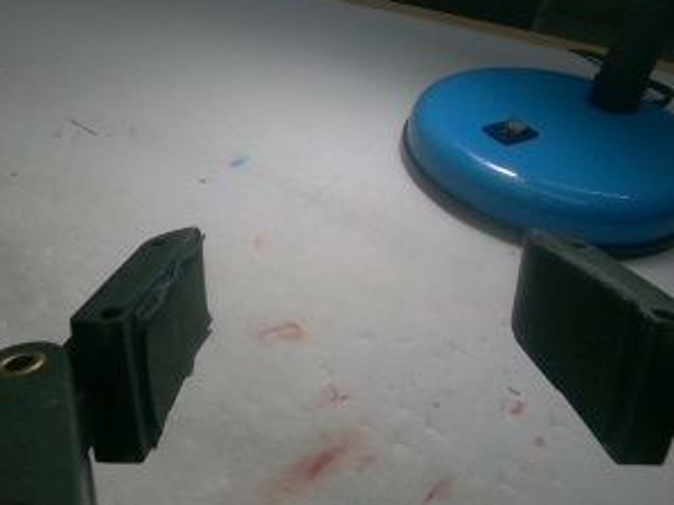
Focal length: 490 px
**Question:** Point (217, 316) and point (131, 41): how much farther off is the second one? Round it. Answer in a sentence.
**Answer:** Behind point (217, 316), at a greater camera distance, sits point (131, 41), by 18 centimeters.

**Question:** Taking 7 centimeters as the threshold, is point (332, 339) beyond it from the camera? (yes/no)
**Answer:** yes

**Question:** I want to know how far point (632, 343) is from point (332, 339). Round it. Tell me briefly.
**Answer:** From point (632, 343) to point (332, 339) it is 10 centimeters.

**Question:** Which would the camera see as farther away: point (632, 343) or point (670, 73)? Answer in a sentence.
**Answer:** As for point (632, 343) and point (670, 73), the farther away is point (670, 73).

**Question:** Could you estimate how far point (170, 366) is from the camera? Round it. Tell me briefly.
**Answer:** The depth at point (170, 366) is 8 centimeters.

**Question:** What's the 3D distance point (131, 41) to point (170, 366)? Round it. Answer in a sentence.
**Answer:** In the real scene, point (131, 41) and point (170, 366) are separated by 33 centimeters, point to point.

